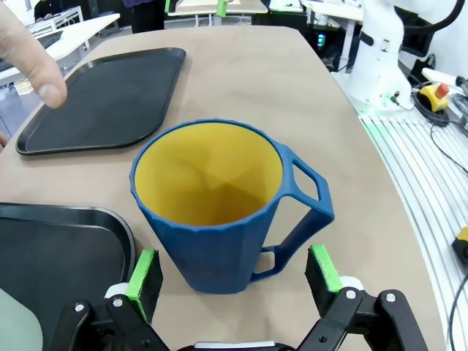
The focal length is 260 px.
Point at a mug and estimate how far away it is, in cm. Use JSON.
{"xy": [210, 180], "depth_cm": 18.3}
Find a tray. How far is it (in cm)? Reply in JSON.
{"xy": [115, 106], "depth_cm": 38.9}
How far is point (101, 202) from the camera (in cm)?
26.3
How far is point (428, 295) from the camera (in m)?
0.181
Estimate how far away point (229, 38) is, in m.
0.604
